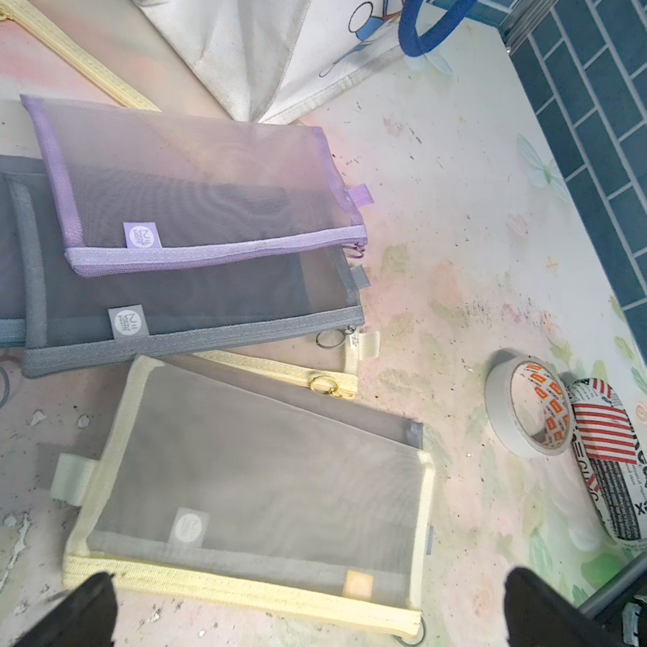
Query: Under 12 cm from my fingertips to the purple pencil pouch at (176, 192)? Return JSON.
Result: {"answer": false}
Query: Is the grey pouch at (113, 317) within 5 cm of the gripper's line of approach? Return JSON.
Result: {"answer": false}
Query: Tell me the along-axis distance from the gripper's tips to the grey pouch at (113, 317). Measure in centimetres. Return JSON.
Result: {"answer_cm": 16.2}
